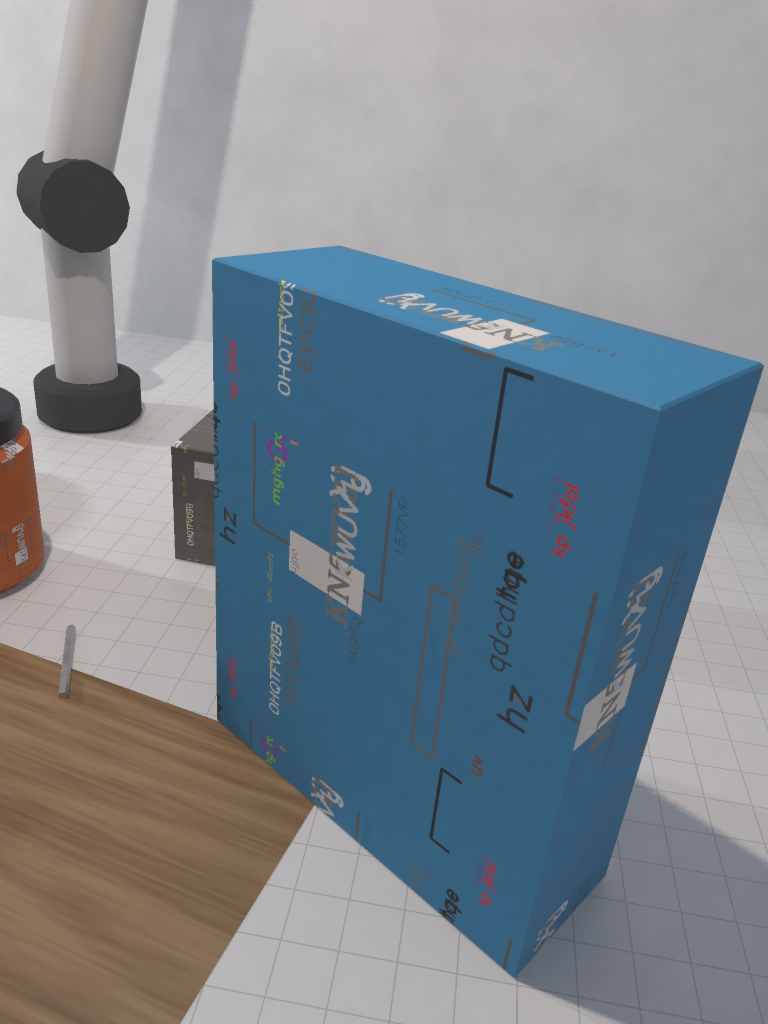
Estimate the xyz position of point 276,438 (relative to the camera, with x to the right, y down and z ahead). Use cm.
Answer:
(-3.6, -2.5, 28.1)

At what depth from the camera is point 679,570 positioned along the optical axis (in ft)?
0.774

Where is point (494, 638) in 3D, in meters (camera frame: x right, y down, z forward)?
(0.032, 0.036, 0.237)

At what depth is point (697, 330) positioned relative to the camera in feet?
2.577

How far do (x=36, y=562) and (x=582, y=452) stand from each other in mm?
351

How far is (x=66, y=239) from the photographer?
56.6cm

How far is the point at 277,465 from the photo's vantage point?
0.285 metres

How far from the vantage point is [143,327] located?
864 millimetres

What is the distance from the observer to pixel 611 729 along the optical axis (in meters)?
0.247

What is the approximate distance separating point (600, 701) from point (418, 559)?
0.215ft

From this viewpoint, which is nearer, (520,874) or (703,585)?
(520,874)

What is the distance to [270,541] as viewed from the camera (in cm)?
30.1

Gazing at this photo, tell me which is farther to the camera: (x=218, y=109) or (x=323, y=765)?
(x=218, y=109)

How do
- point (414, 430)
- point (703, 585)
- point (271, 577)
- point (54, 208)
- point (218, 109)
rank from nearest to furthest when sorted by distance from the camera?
point (414, 430) → point (271, 577) → point (703, 585) → point (54, 208) → point (218, 109)

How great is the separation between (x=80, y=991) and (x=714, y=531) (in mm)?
476

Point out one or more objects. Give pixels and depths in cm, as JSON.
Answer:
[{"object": "box", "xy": [457, 564], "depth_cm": 23.9}]

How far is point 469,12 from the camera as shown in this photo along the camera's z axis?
0.695 meters
